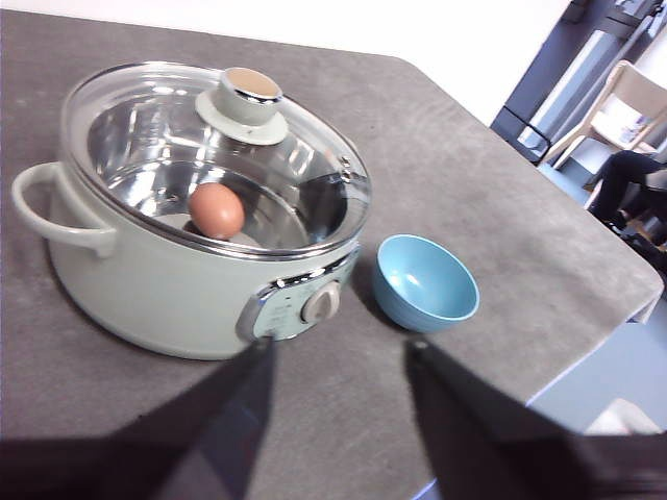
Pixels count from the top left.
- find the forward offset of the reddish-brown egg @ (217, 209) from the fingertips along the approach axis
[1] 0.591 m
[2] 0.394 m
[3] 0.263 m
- [3] 0.263 m
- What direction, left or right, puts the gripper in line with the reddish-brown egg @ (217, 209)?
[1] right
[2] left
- [2] left
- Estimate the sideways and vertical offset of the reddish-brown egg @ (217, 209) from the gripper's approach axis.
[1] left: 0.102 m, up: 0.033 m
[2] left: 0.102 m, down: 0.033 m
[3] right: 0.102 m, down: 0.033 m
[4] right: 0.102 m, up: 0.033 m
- [2] left: 0.102 m, down: 0.033 m
